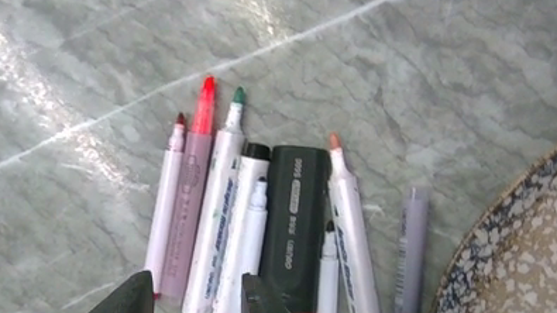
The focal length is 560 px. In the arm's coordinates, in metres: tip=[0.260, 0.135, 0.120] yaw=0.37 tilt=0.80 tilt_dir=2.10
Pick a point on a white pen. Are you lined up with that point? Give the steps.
White pen: pixel (358, 277)
Going straight down, the gripper lands at: (239, 242)
Gap right in the image ≈ 0.051 m
Gap up in the image ≈ -0.015 m
Image right, in the arm's axes = (cos(yaw), sin(yaw)) = (cos(0.37), sin(0.37)) = (0.932, 0.362)
Image up, in the arm's axes = (-sin(yaw), cos(yaw)) = (-0.362, 0.932)
Move = gap right * image right + gap up * image up = 0.051 * (0.932, 0.362) + (-0.015) * (-0.362, 0.932) = (0.053, 0.004) m
New position = tip + move = (0.260, 0.135) + (0.053, 0.004) = (0.313, 0.139) m
Length of the move = sqrt(0.053^2 + 0.004^2) = 0.053 m
Lined up (within 0.02 m)? 0.053 >= 0.02, so no
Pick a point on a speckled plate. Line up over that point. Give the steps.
Speckled plate: pixel (543, 278)
Going straight down, the gripper lands at: (239, 242)
Gap right in the image ≈ 0.127 m
Gap up in the image ≈ -0.014 m
Image right, in the arm's axes = (cos(yaw), sin(yaw)) = (cos(0.37), sin(0.37)) = (0.932, 0.362)
Image up, in the arm's axes = (-sin(yaw), cos(yaw)) = (-0.362, 0.932)
Move = gap right * image right + gap up * image up = 0.127 * (0.932, 0.362) + (-0.014) * (-0.362, 0.932) = (0.123, 0.033) m
New position = tip + move = (0.260, 0.135) + (0.123, 0.033) = (0.383, 0.168) m
Length of the move = sqrt(0.123^2 + 0.033^2) = 0.127 m
Lined up already (within 0.02 m)? 0.127 >= 0.02, so no
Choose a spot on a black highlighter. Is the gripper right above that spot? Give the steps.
Black highlighter: pixel (302, 168)
Going straight down, the gripper lands at: (239, 242)
Gap right in the image ≈ 0.026 m
Gap up in the image ≈ 0.032 m
Image right, in the arm's axes = (cos(yaw), sin(yaw)) = (cos(0.37), sin(0.37)) = (0.932, 0.362)
Image up, in the arm's axes = (-sin(yaw), cos(yaw)) = (-0.362, 0.932)
Move = gap right * image right + gap up * image up = 0.026 * (0.932, 0.362) + 0.032 * (-0.362, 0.932) = (0.013, 0.039) m
New position = tip + move = (0.260, 0.135) + (0.013, 0.039) = (0.273, 0.174) m
Length of the move = sqrt(0.013^2 + 0.039^2) = 0.041 m
Lined up (within 0.02 m)? 0.041 >= 0.02, so no
